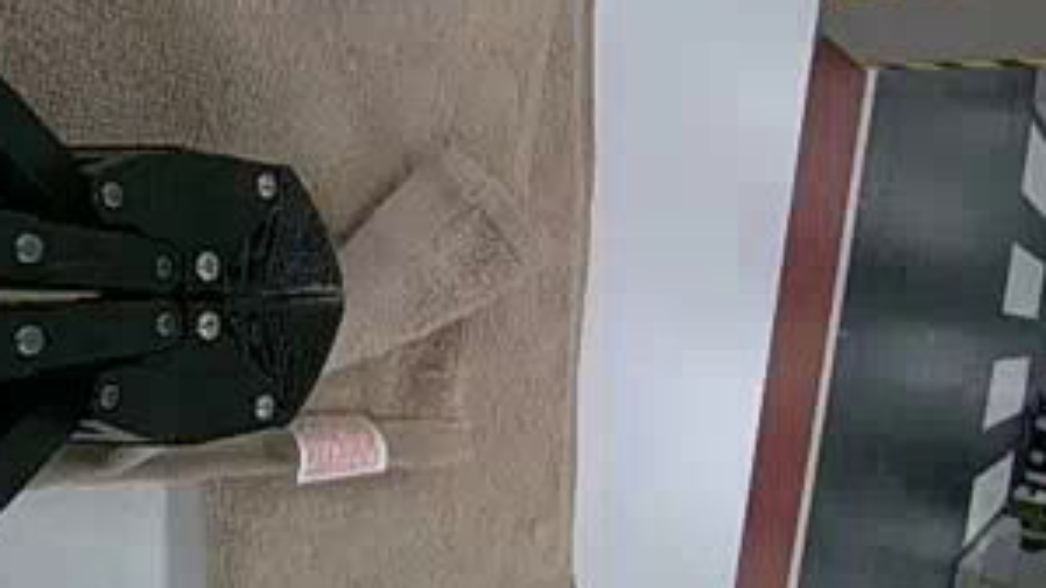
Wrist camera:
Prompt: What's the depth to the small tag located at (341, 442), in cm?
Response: 23.7 cm

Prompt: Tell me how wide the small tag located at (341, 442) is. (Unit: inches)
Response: 0.7 in

